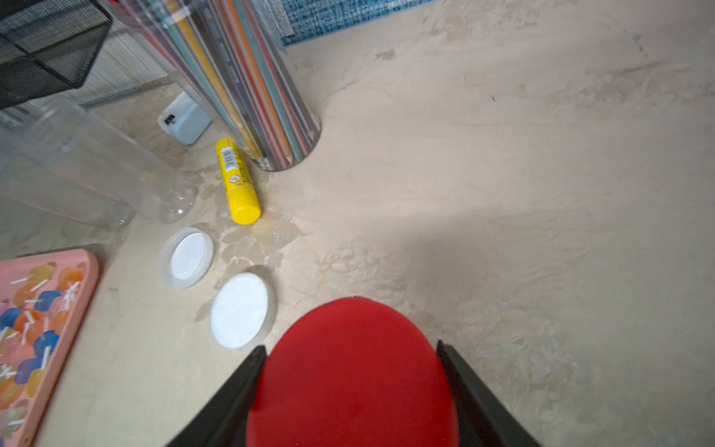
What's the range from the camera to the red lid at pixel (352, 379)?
Its depth is about 7.4 centimeters.
